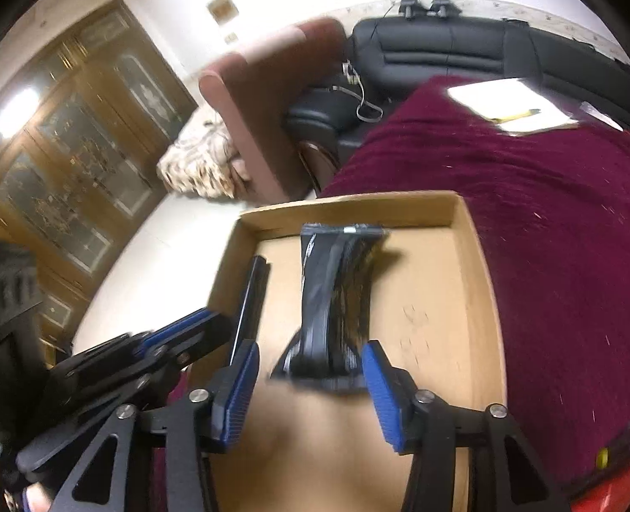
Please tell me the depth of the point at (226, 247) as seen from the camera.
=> It's 22.4 centimetres away.
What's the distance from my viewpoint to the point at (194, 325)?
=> 12.7 centimetres or so.
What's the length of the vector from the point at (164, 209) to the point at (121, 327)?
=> It comes to 131.4 centimetres.
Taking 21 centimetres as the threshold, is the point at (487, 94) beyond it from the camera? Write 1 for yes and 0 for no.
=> 1
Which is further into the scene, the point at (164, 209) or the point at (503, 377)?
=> That would be the point at (164, 209).
